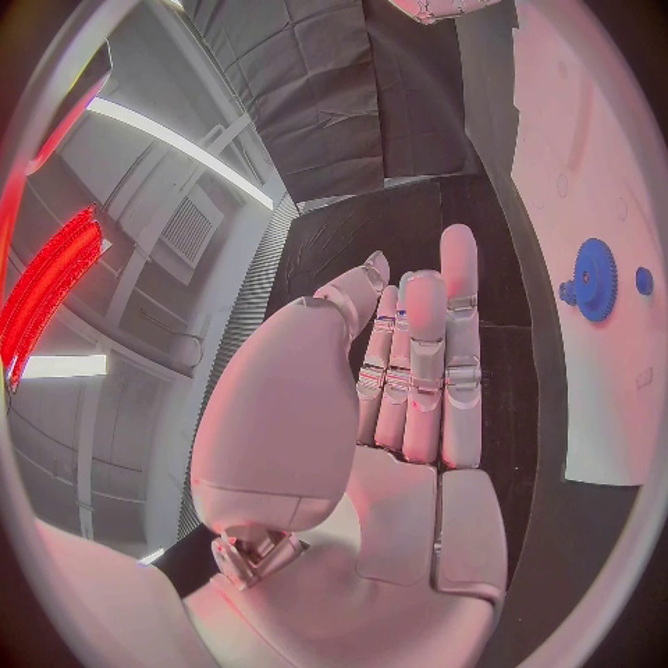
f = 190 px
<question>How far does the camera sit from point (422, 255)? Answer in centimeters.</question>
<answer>Roughly 79.3 centimeters.</answer>
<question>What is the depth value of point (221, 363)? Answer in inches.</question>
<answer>Point (221, 363) sits about 52.4 inches away.</answer>
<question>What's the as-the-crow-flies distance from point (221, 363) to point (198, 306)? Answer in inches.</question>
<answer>Roughly 23.5 inches.</answer>
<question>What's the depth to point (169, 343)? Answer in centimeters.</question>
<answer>131.5 centimeters or so.</answer>
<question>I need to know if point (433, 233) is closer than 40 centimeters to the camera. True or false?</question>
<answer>false</answer>
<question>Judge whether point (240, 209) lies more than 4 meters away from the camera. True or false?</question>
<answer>false</answer>
